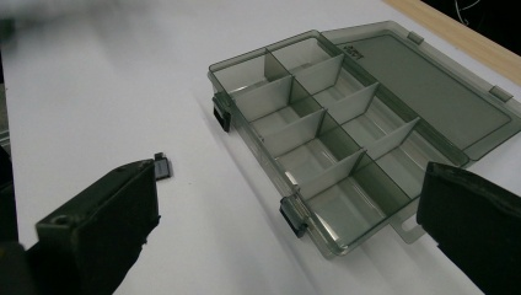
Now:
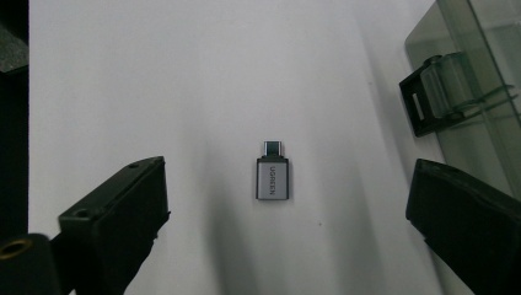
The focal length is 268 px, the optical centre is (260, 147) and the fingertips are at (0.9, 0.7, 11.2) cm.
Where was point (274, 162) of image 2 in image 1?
[160, 160]
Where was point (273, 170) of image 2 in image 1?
[159, 163]
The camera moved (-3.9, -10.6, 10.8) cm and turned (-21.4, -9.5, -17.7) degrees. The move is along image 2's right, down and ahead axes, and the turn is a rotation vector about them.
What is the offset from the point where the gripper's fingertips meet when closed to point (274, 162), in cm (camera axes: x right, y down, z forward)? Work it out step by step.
Match in image 1: (160, 160)
Lens distortion: small
Corrected for the turn = (160, 160) rotated by (21.4, 9.5, 17.7) degrees = (219, 34)
Shift in y = 34 - 162 = -128 px
Pixels from centre = 34 - 147 = -113 px
Depth = (focal length * move down - pixels from centre * move ahead) / shift = (268 * (-10.6) - (-113) * 10.8) / (-128) = (-2840.8 - (-1220.4)) / (-128) = -1620.4 / (-128) = 12.7 cm
Right of the camera = (x - centre x) * depth / focal length = (274 - 260) * 12.7 / 268 = 0.7 cm
Down from the camera = (y - centre y) * depth / focal length = (162 - 147) * 12.7 / 268 = 0.7 cm
From the fingertips = (right, down, depth) - fingertips = (0.7, 0.7, 12.7) - (0.9, 0.7, 11.2) = (-0.2, 0.0, 1.5) cm
Between the fingers? maybe
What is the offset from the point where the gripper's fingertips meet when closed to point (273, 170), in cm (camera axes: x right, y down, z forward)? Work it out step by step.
Match in image 1: (159, 163)
Lens distortion: small
Corrected for the turn = (159, 163) rotated by (21.4, 9.5, 17.7) degrees = (218, 37)
Shift in y = 37 - 170 = -133 px
Pixels from centre = 37 - 147 = -110 px
Depth = (focal length * move down - pixels from centre * move ahead) / shift = (268 * (-10.6) - (-110) * 10.8) / (-133) = (-2840.8 - (-1188)) / (-133) = -1652.8 / (-133) = 12.4 cm
Right of the camera = (x - centre x) * depth / focal length = (273 - 260) * 12.4 / 268 = 0.6 cm
Down from the camera = (y - centre y) * depth / focal length = (170 - 147) * 12.4 / 268 = 1.1 cm
From the fingertips = (right, down, depth) - fingertips = (0.6, 1.1, 12.4) - (0.9, 0.7, 11.2) = (-0.3, 0.4, 1.2) cm
Between the fingers? maybe
